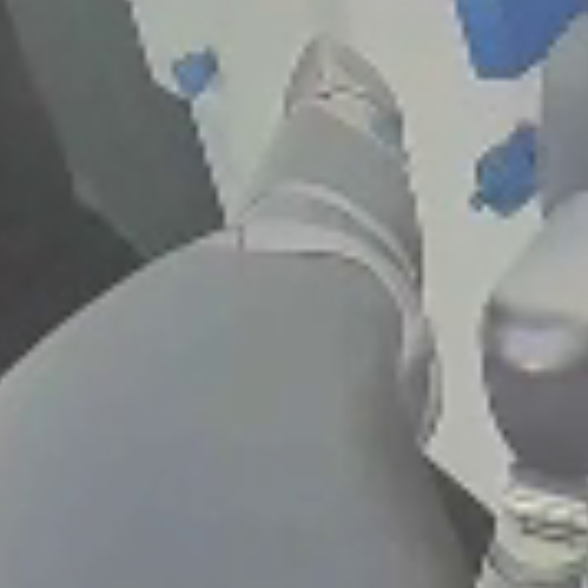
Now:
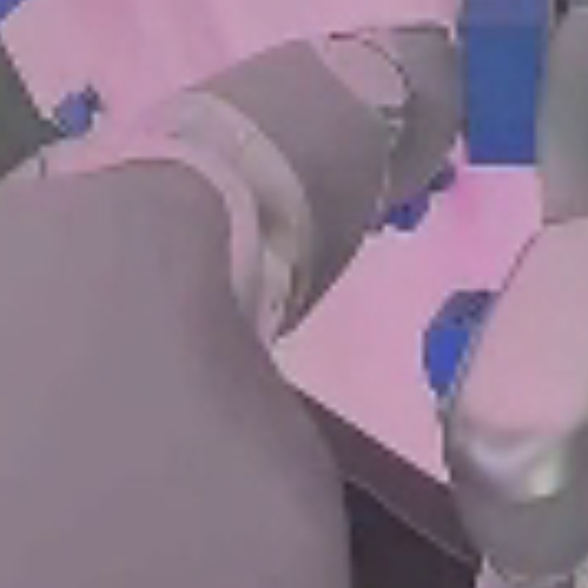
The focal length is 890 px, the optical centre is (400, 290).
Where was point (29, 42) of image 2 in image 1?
out of view
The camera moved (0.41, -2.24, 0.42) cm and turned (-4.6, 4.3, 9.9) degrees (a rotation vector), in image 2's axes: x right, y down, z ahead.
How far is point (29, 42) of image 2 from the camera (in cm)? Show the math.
Match in image 1: out of view, so can't triangulate
Depth: about 31.5 cm
